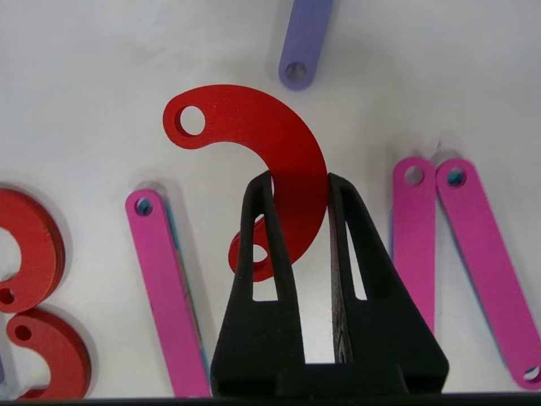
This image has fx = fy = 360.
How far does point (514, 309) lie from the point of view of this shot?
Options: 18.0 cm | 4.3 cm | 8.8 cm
18.0 cm
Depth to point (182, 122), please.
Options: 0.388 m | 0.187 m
0.187 m
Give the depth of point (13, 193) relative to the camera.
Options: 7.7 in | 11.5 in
7.7 in
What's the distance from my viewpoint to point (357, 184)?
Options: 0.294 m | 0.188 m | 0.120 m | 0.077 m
0.188 m
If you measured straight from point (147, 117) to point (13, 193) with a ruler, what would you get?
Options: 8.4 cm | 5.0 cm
8.4 cm
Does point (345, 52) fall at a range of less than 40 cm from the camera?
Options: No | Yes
Yes
